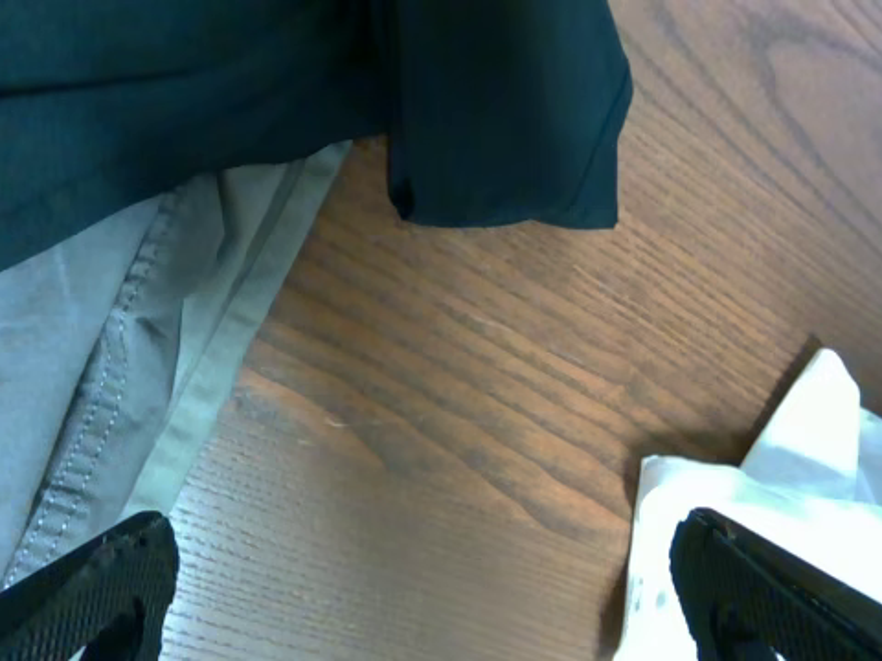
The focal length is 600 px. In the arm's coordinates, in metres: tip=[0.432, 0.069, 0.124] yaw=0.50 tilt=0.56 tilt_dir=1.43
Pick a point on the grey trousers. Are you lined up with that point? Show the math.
Grey trousers: pixel (24, 419)
Where the gripper would land: (298, 416)
Error right in the picture ≈ -0.081 m
Error up in the picture ≈ 0.007 m
Picture right, in the arm's axes = (cos(yaw), sin(yaw)) = (cos(0.50), sin(0.50)) = (0.878, 0.479)
Picture up, in the arm's axes = (-sin(yaw), cos(yaw)) = (-0.479, 0.878)
Move = error right * picture right + error up * picture up = -0.081 * (0.878, 0.479) + 0.007 * (-0.479, 0.878) = (-0.074, -0.033) m
Goal = tip + move = (0.432, 0.069) + (-0.074, -0.033) = (0.358, 0.036) m
Length of the move = sqrt((-0.074)^2 + (-0.033)^2) = 0.081 m
Lined up (within 0.02 m)? 0.081 >= 0.02, so no
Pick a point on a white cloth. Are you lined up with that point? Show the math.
White cloth: pixel (824, 492)
Where the gripper would land: (298, 416)
Error right in the picture ≈ 0.245 m
Error up in the picture ≈ -0.046 m
Picture right, in the arm's axes = (cos(yaw), sin(yaw)) = (cos(0.50), sin(0.50)) = (0.878, 0.479)
Picture up, in the arm's axes = (-sin(yaw), cos(yaw)) = (-0.479, 0.878)
Move = error right * picture right + error up * picture up = 0.245 * (0.878, 0.479) + (-0.046) * (-0.479, 0.878) = (0.237, 0.077) m
Goal = tip + move = (0.432, 0.069) + (0.237, 0.077) = (0.669, 0.146) m
Length of the move = sqrt(0.237^2 + 0.077^2) = 0.249 m
Lined up (within 0.02 m)? 0.249 >= 0.02, so no
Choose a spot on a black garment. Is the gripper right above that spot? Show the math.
Black garment: pixel (32, 111)
Where the gripper would land: (298, 416)
Error right in the picture ≈ -0.074 m
Error up in the picture ≈ 0.087 m
Picture right, in the arm's axes = (cos(yaw), sin(yaw)) = (cos(0.50), sin(0.50)) = (0.878, 0.479)
Picture up, in the arm's axes = (-sin(yaw), cos(yaw)) = (-0.479, 0.878)
Move = error right * picture right + error up * picture up = -0.074 * (0.878, 0.479) + 0.087 * (-0.479, 0.878) = (-0.107, 0.041) m
Goal = tip + move = (0.432, 0.069) + (-0.107, 0.041) = (0.325, 0.110) m
Length of the move = sqrt((-0.107)^2 + 0.041^2) = 0.115 m
Lined up (within 0.02 m)? 0.115 >= 0.02, so no
